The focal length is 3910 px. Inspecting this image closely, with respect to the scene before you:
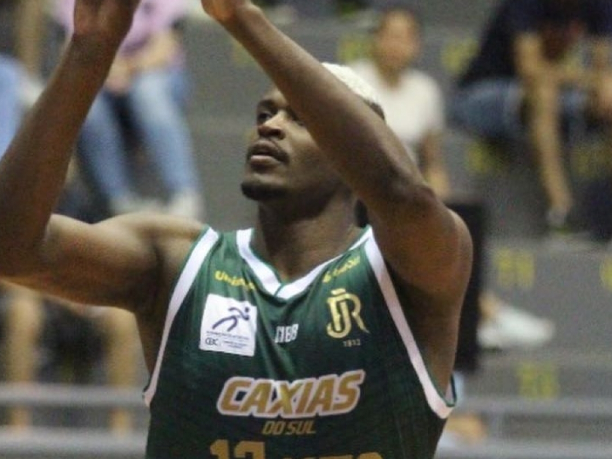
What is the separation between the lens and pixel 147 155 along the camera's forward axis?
19497 millimetres

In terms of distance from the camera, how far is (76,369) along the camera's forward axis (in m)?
17.6

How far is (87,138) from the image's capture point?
61.0 feet

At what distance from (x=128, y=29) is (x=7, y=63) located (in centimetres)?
1185

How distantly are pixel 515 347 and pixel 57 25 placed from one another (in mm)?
3084

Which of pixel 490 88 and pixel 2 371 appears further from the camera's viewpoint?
pixel 490 88

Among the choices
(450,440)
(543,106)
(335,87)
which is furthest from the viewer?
(543,106)

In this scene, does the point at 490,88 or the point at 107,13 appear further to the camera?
the point at 490,88

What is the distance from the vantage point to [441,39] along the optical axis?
21.6 metres

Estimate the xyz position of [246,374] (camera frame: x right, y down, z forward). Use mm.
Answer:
(-111, 271, 7304)

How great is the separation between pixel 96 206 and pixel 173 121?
56cm

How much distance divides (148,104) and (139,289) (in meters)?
11.2

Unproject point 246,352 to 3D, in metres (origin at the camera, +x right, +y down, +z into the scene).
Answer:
(-0.11, 0.23, 7.34)

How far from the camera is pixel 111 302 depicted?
7.48 meters

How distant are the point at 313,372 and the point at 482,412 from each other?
8.51 meters

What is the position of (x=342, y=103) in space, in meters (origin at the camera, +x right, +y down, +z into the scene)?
(0.06, -0.21, 6.65)

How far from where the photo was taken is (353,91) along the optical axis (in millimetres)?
7114

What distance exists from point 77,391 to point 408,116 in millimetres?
3699

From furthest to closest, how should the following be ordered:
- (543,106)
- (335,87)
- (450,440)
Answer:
(543,106)
(450,440)
(335,87)

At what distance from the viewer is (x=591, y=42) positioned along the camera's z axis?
815 inches

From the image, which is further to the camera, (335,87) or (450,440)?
(450,440)

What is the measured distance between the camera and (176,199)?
60.6 feet

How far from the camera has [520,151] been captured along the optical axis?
67.9ft
